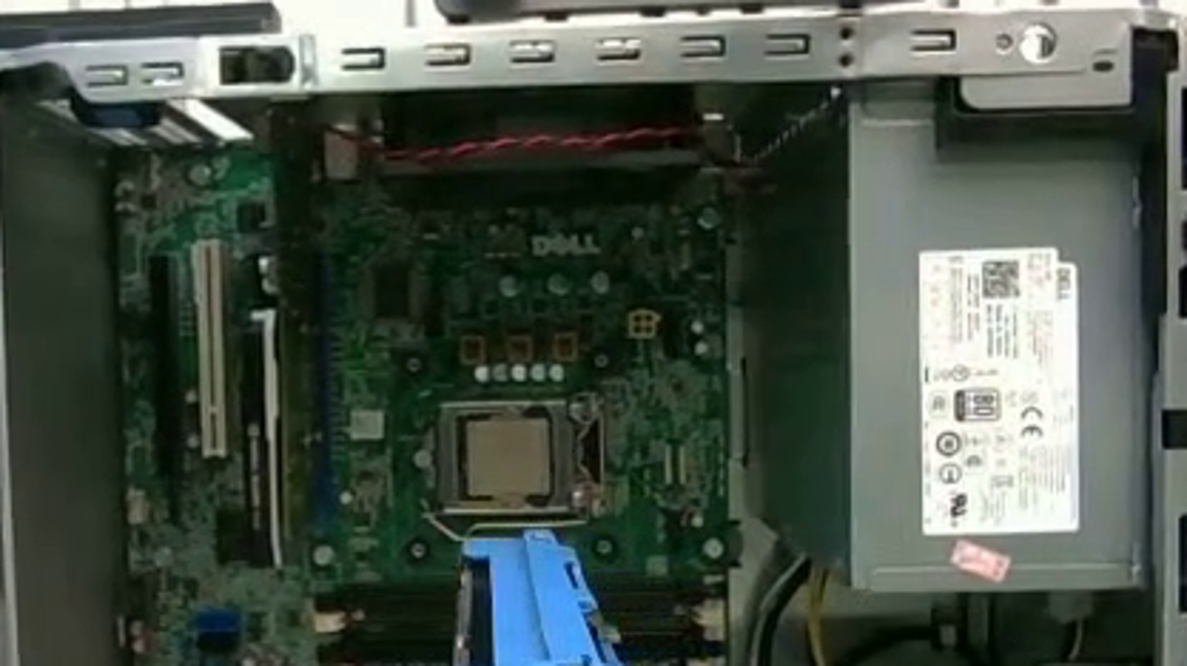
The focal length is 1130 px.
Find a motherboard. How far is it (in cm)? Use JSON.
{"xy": [388, 368], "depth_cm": 45.2}
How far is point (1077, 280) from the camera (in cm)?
30.2
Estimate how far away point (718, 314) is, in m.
0.446
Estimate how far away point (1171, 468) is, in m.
0.294
